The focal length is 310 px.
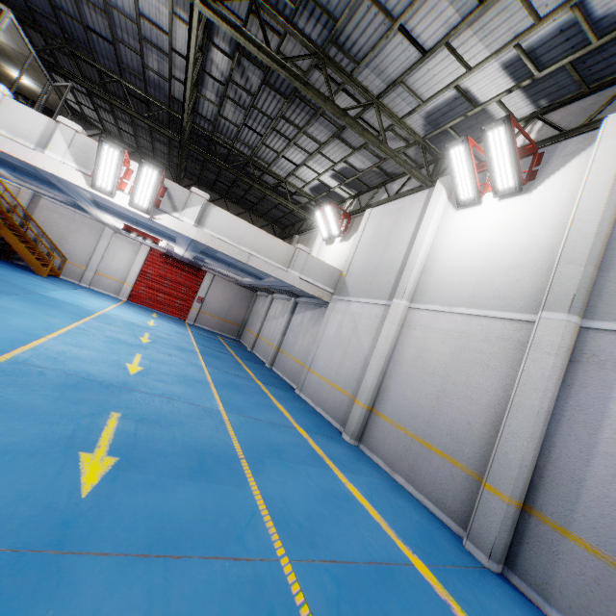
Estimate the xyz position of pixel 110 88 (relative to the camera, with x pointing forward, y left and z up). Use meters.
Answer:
(13.66, 8.77, 9.76)

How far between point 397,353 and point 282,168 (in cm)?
1084

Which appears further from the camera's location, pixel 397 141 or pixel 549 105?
pixel 397 141

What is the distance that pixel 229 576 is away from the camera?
2758mm

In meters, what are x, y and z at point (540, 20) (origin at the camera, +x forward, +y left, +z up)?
(5.62, -4.24, 5.24)

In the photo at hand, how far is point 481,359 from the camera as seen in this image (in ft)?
20.3

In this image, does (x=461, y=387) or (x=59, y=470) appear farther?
(x=461, y=387)

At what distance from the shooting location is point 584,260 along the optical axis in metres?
5.07

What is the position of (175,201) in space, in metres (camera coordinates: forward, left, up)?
(9.91, 4.26, 3.42)

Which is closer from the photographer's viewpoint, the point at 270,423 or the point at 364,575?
the point at 364,575

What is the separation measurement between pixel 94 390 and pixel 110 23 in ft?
38.2

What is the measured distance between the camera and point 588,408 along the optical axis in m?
4.52

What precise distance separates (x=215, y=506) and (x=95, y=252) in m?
20.1

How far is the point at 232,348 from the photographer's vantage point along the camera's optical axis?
56.4 feet

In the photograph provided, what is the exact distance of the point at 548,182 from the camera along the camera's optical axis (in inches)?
252

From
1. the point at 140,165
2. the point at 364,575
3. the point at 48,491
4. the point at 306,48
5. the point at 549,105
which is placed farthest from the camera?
the point at 140,165

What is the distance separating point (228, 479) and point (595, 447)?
513 cm

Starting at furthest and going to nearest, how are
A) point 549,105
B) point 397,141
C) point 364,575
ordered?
point 397,141 → point 549,105 → point 364,575

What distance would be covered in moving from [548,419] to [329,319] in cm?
790

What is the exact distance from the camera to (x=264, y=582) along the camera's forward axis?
2.83 m

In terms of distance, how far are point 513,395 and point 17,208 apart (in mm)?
23913

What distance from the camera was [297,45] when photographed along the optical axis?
8.07m

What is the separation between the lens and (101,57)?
11.8 m
